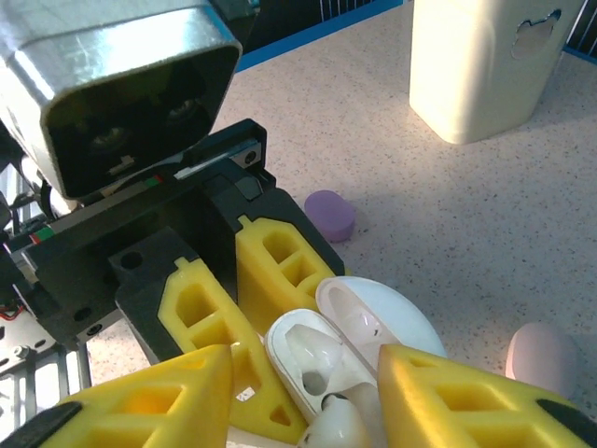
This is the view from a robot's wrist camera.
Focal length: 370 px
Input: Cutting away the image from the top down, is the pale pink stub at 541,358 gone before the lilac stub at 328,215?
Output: no
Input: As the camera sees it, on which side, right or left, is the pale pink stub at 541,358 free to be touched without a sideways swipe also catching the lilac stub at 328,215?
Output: right
